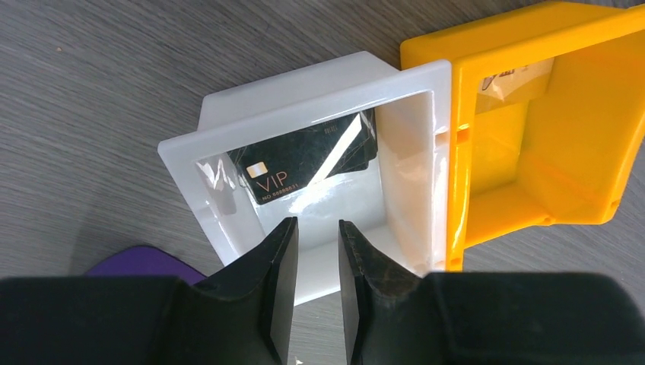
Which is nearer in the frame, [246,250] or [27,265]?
[246,250]

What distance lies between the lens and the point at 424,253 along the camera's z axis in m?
0.204

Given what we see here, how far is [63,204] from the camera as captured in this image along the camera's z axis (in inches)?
8.22

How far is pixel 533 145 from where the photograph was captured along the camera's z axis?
0.819ft

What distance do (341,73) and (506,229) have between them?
187 mm

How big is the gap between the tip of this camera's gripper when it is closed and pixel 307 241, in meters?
0.125

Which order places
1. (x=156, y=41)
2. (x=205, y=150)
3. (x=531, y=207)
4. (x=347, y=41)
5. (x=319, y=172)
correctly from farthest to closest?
(x=531, y=207), (x=319, y=172), (x=347, y=41), (x=156, y=41), (x=205, y=150)

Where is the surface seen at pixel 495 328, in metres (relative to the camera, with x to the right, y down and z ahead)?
(0.016, 0.014, 0.031)

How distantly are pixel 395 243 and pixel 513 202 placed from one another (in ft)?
0.346

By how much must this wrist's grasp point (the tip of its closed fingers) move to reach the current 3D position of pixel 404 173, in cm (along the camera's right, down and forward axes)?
(5.2, -2.4, 4.7)

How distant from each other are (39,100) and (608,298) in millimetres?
235

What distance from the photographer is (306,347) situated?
1.196 ft

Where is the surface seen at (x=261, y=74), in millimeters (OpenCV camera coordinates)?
(-36, -63, 192)

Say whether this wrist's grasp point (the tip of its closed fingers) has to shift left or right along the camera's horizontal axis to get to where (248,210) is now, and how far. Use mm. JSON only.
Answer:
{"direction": "left", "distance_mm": 47}

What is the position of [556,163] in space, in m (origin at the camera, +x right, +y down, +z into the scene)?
(0.169, -0.014, 0.235)

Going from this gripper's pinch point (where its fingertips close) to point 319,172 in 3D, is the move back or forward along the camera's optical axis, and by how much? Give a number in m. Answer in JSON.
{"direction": "forward", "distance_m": 0.066}

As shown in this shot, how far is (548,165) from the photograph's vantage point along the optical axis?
24.3 cm

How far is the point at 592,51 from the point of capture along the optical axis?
0.184m

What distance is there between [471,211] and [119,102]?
26.3cm

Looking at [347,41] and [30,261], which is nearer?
[347,41]

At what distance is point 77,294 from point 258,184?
178 millimetres

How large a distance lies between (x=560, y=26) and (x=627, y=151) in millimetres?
96

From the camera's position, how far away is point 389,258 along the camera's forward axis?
0.312ft

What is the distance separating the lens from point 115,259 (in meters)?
0.235

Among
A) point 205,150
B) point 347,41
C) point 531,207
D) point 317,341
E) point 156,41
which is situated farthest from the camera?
point 317,341

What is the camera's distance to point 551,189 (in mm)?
247

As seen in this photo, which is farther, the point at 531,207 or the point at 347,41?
the point at 531,207
